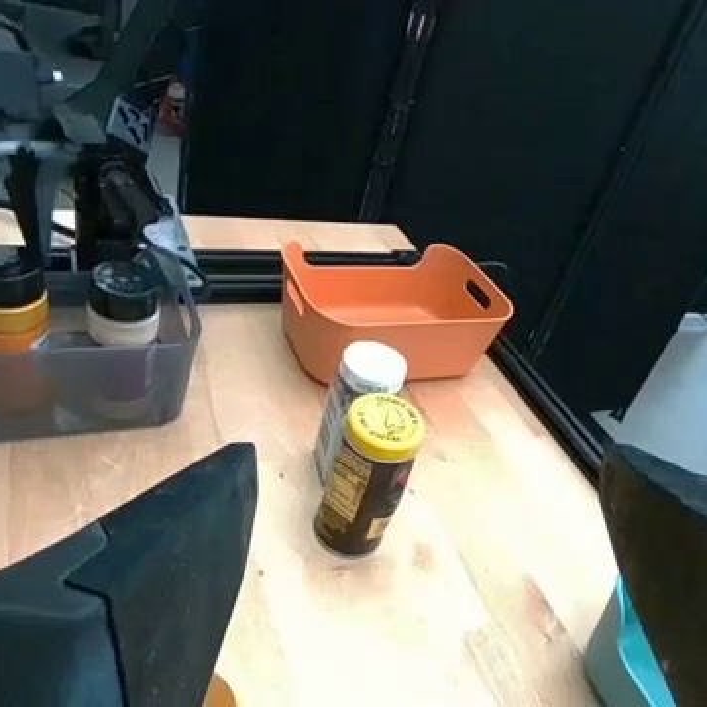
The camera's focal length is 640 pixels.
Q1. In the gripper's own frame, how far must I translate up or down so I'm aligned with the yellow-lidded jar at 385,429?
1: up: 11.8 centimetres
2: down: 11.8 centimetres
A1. 2

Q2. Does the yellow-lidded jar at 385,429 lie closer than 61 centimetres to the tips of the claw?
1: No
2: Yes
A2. 2

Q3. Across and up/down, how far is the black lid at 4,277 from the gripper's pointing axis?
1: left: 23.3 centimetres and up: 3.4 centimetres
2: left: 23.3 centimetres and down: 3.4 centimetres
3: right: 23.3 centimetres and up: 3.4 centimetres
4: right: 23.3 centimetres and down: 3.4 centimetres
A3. 2

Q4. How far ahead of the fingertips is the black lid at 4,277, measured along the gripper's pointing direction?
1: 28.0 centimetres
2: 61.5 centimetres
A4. 1

